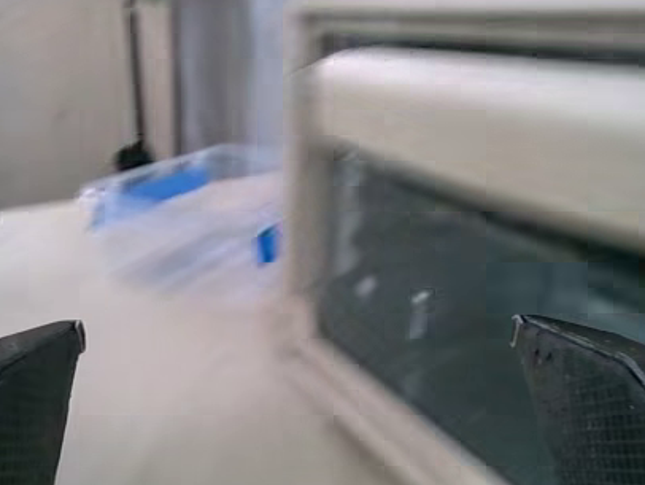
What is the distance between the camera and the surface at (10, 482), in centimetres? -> About 6.8 cm.
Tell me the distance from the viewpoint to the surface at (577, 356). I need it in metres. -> About 0.087 m.
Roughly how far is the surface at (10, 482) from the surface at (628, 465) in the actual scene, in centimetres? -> About 7.2 cm.
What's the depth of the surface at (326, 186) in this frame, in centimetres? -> About 28.2 cm.
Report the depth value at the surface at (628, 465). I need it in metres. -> About 0.073 m.
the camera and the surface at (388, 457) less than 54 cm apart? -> Yes.
